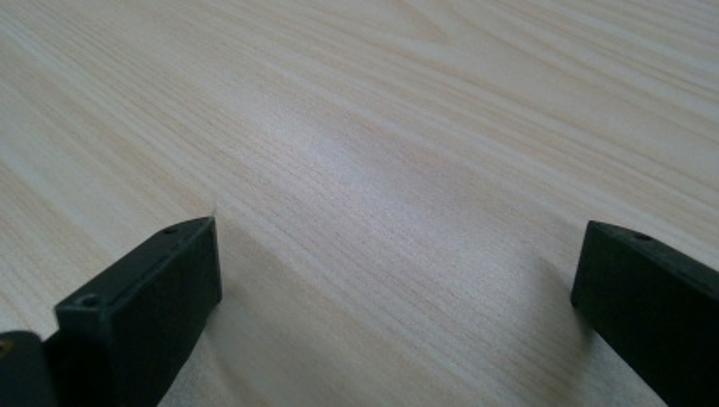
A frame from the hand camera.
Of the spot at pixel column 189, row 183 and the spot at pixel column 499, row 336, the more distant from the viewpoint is the spot at pixel column 189, row 183.
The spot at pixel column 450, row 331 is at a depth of 0.093m.
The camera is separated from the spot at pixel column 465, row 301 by 0.097m.
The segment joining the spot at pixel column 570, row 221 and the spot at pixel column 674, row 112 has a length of 0.061m.
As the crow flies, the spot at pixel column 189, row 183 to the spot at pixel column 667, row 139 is 0.154m.
